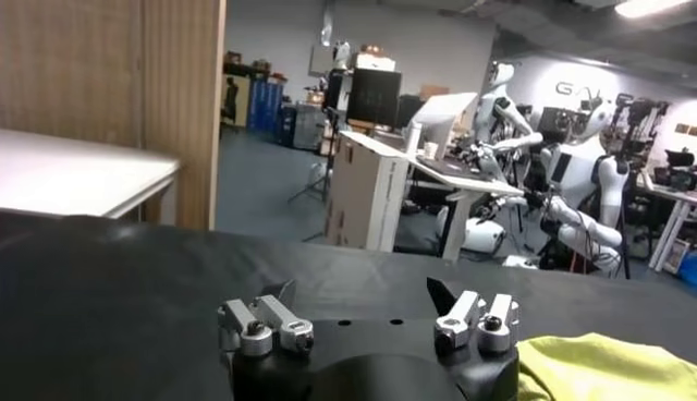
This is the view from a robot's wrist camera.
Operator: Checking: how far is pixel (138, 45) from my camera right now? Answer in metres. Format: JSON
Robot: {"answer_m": 1.21}
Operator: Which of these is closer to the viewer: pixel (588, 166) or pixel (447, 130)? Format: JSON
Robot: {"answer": "pixel (588, 166)"}
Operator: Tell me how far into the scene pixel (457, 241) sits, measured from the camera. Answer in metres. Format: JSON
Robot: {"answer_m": 1.66}
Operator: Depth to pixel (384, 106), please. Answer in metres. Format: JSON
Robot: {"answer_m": 2.18}
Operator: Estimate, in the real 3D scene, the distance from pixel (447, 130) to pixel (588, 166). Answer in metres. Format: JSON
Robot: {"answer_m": 0.88}
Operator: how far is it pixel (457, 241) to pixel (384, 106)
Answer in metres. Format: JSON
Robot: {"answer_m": 0.97}
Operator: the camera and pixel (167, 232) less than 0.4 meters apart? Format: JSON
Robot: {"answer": false}
